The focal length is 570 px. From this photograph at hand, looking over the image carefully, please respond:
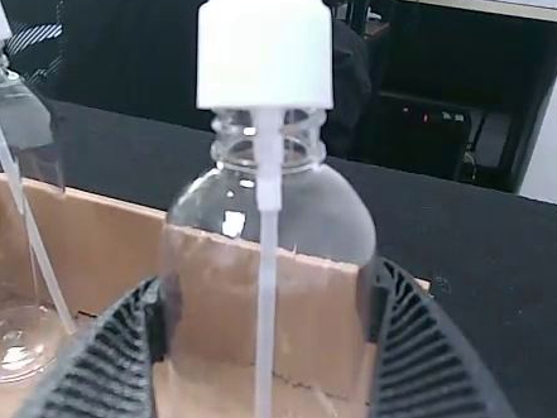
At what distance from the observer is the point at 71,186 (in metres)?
0.292

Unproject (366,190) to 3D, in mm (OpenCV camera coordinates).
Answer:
(49, -10, 312)

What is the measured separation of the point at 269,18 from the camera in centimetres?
9.9

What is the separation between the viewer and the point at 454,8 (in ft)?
5.250

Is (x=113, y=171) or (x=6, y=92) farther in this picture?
(x=113, y=171)

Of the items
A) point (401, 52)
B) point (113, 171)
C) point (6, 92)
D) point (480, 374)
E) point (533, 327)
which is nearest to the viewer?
point (480, 374)

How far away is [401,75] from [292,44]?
1.744 metres

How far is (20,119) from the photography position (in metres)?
0.149

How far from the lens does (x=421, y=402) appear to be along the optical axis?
0.089 m

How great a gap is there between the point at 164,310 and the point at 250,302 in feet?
0.064

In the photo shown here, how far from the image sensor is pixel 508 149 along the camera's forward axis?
1781 millimetres

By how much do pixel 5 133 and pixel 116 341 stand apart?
73 millimetres

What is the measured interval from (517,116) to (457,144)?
0.225 meters

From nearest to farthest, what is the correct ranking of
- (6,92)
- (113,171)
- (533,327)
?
(6,92) < (533,327) < (113,171)

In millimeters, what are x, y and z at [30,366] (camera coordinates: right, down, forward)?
(-77, 49, 185)

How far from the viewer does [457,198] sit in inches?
12.25

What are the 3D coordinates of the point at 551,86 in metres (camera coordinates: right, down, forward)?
(0.794, -0.356, 1.635)

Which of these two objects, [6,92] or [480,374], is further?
[6,92]

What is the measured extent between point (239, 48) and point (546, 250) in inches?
8.97

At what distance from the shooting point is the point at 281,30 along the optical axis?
10.0 centimetres

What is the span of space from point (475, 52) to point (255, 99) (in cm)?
171.5

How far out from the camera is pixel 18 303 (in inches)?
7.16
